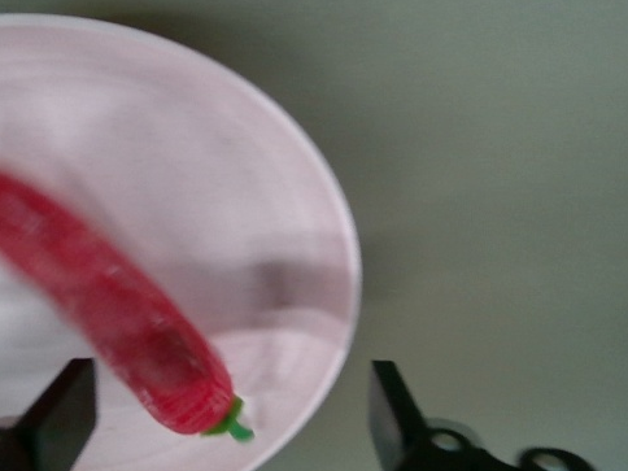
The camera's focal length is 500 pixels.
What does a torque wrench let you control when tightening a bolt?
How much torque is applied

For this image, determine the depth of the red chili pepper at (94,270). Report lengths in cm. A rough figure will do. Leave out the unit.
15

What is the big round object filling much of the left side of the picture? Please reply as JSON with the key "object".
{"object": "plate"}

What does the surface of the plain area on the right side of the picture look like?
It looks plain and unpatterned, in a dull greyish green.

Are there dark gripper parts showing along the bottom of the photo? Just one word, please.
Yes

